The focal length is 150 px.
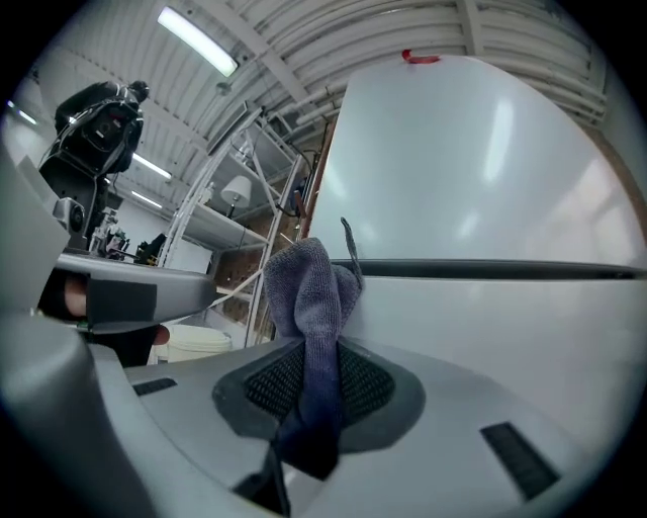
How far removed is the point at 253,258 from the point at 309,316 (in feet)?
4.470

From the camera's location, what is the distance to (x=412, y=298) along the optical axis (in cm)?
9.3

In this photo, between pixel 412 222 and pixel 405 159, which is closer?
pixel 412 222

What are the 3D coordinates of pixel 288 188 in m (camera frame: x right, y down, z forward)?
(-0.293, -0.629, 1.227)

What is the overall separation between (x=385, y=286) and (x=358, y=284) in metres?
0.020

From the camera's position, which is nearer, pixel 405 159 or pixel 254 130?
pixel 405 159

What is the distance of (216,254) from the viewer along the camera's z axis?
65.23 inches

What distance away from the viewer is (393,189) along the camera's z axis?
130 mm

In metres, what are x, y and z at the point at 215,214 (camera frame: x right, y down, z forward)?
(-0.604, -0.266, 0.745)

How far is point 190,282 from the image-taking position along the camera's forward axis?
76mm

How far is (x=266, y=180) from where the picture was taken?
1566 mm

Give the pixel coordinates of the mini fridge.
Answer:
(484, 182)

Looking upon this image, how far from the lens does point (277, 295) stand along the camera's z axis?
11.2 centimetres

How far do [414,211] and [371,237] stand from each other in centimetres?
4.2

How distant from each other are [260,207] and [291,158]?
571mm

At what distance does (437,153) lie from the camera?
0.388 ft

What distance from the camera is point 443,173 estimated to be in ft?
0.357

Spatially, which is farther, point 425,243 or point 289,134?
point 289,134
